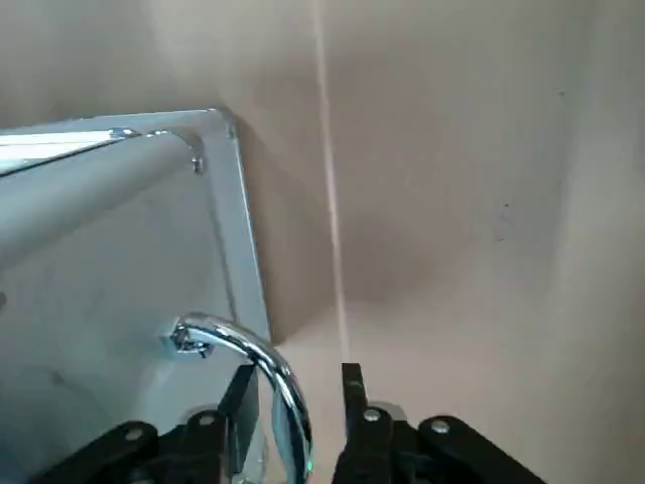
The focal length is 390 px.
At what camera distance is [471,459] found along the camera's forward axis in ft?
0.291

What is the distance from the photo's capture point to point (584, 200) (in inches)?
10.68

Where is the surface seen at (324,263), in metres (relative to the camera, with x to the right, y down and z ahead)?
(0.000, 0.018, 0.351)

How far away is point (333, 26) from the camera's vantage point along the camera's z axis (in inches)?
10.56

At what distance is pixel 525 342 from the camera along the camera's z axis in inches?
12.99

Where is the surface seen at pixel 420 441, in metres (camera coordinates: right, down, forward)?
(0.026, 0.052, 0.103)

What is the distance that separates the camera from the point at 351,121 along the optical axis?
292mm

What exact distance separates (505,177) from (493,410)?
227mm

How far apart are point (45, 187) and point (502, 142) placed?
26.4cm

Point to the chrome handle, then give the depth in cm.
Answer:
(270, 366), 15.4 cm

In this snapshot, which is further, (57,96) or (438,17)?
(57,96)

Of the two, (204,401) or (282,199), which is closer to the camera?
(204,401)

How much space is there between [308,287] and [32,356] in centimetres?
27.2

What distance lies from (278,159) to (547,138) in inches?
7.76

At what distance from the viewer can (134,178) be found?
0.149m

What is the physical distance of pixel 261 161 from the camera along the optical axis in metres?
0.325

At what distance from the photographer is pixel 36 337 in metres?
0.103

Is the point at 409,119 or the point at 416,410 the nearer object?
the point at 409,119
